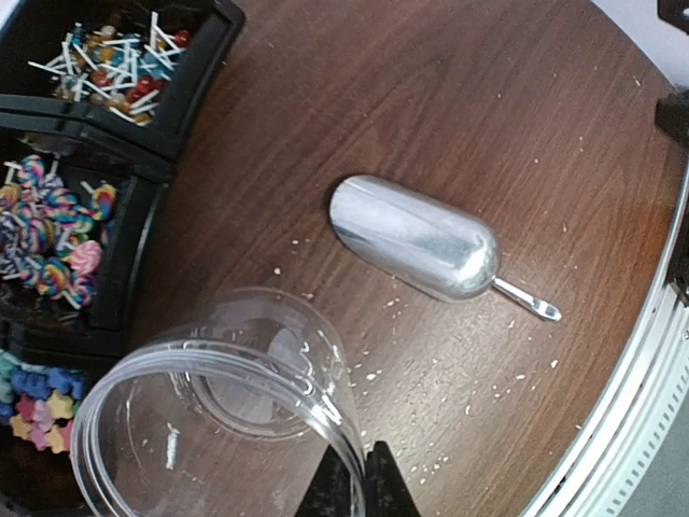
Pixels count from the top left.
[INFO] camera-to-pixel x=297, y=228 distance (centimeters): 23
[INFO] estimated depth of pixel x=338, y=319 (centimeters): 23
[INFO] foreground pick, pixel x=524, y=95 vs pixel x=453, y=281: pixel x=453, y=281
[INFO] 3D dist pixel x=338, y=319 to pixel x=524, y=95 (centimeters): 23
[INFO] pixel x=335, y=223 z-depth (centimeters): 22
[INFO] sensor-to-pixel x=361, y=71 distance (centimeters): 24
